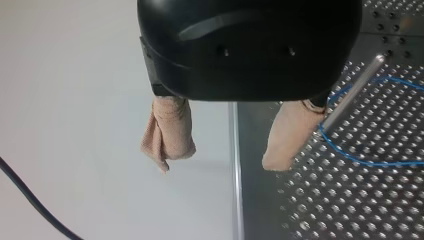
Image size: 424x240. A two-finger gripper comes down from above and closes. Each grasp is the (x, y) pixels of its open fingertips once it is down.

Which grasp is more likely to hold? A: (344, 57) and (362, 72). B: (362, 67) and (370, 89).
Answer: B

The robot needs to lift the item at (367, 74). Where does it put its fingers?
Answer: [[350, 81], [383, 89]]

